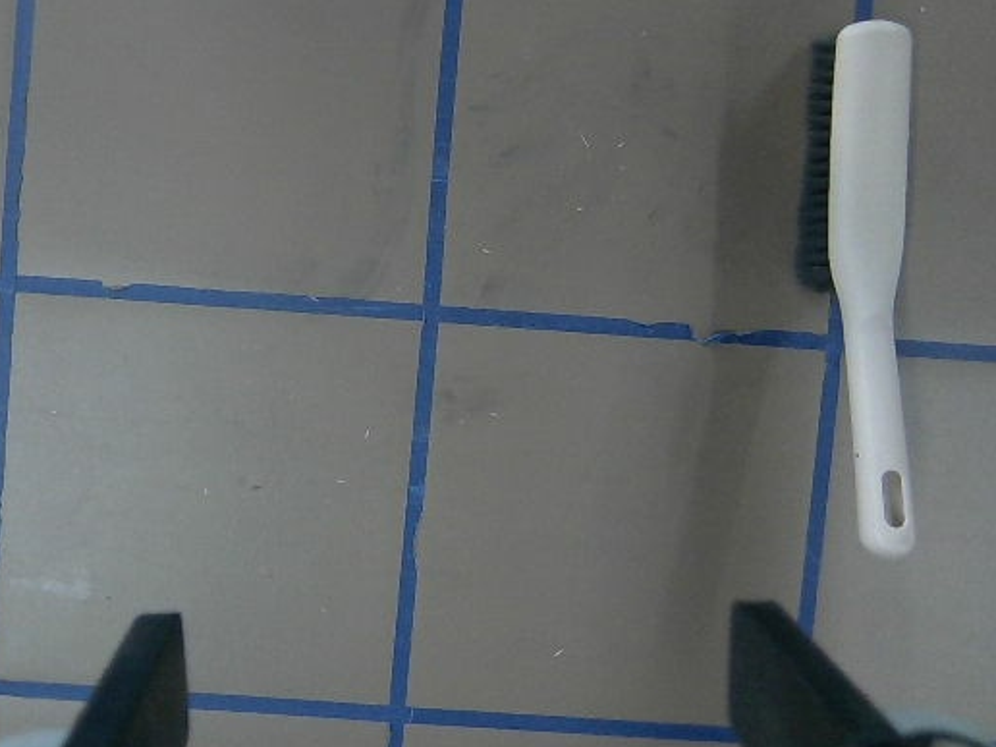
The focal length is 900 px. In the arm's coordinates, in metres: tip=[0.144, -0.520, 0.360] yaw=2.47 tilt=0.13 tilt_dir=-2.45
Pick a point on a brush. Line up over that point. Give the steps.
Brush: at (871, 265)
Spot straight below the gripper: (395, 418)
Gap right in the picture ≈ 0.247 m
Gap up in the picture ≈ 0.080 m
Picture right, in the arm's axes = (cos(yaw), sin(yaw)) = (cos(2.47), sin(2.47)) = (-0.783, 0.622)
Picture up, in the arm's axes = (-sin(yaw), cos(yaw)) = (-0.622, -0.783)
Move = gap right · picture right + gap up · picture up = 0.247 · (-0.783, 0.622) + 0.080 · (-0.622, -0.783) = (-0.243, 0.091) m
Goal = tip + move = (0.144, -0.520) + (-0.243, 0.091) = (-0.099, -0.429) m
Distance to move = √((-0.243)² + 0.091²) = 0.259 m
Lined up to begin with (within 0.02 m)? 0.259 ≥ 0.02, so no
